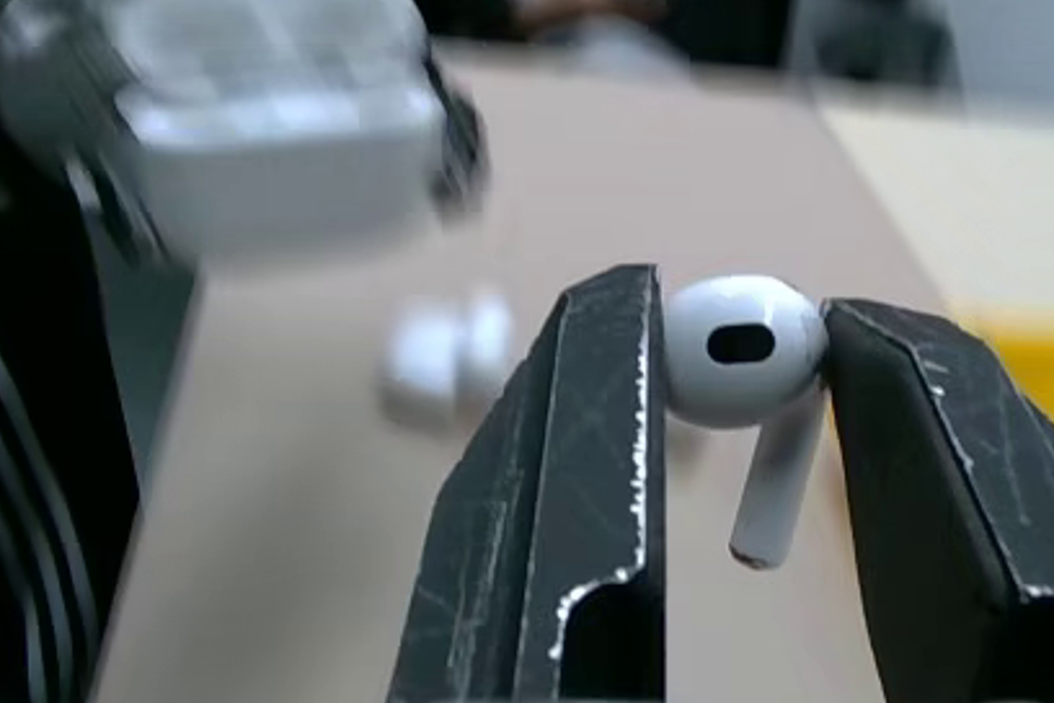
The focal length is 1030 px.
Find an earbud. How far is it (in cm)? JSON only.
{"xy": [745, 332], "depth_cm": 9.7}
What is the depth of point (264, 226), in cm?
17.6
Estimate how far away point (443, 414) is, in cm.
40.7
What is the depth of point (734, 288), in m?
0.098
